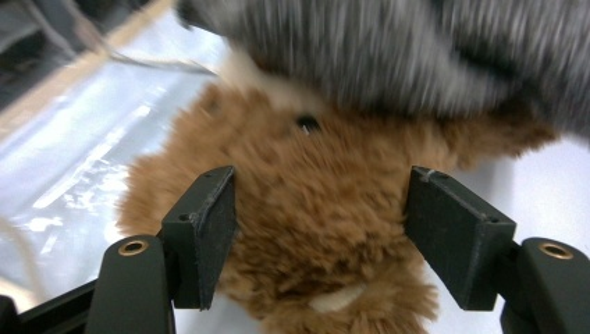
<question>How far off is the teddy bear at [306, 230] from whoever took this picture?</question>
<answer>92 mm.</answer>
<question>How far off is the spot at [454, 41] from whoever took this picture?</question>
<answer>113 mm.</answer>
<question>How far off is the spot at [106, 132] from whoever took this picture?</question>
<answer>279 mm.</answer>
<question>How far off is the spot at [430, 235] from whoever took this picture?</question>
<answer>85 mm.</answer>
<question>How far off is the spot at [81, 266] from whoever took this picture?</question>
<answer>200 mm.</answer>
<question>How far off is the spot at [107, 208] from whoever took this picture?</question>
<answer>227 mm.</answer>
